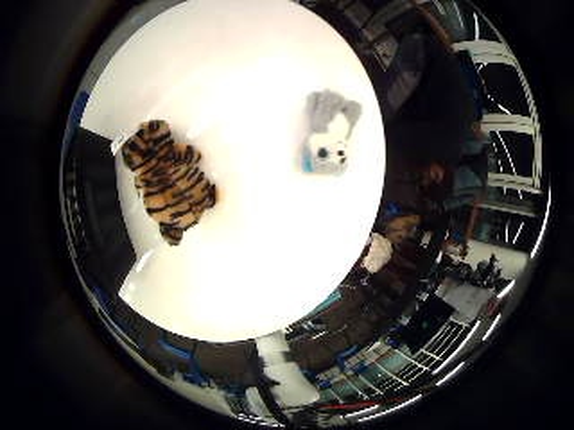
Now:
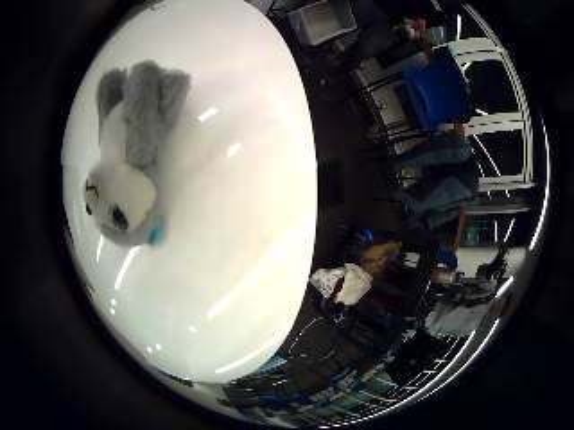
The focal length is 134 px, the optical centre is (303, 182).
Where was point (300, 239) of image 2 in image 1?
[379, 181]
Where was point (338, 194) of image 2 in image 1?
hidden
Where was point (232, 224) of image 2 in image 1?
[359, 170]
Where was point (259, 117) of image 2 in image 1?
[366, 123]
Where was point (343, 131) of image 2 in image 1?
hidden
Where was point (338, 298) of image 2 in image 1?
[365, 262]
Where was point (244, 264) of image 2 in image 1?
[360, 190]
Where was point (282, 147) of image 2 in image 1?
[374, 138]
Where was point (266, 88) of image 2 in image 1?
[366, 108]
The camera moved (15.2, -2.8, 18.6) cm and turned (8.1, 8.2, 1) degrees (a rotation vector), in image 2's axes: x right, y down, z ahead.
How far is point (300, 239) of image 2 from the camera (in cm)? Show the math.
Match in image 1: (379, 181)
Lens distortion: too large to triangulate
Estimated depth ≈ 15.4 cm
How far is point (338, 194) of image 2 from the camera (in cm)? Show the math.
Match in image 1: hidden, so can't triangulate
Estimated depth ≈ 90.3 cm
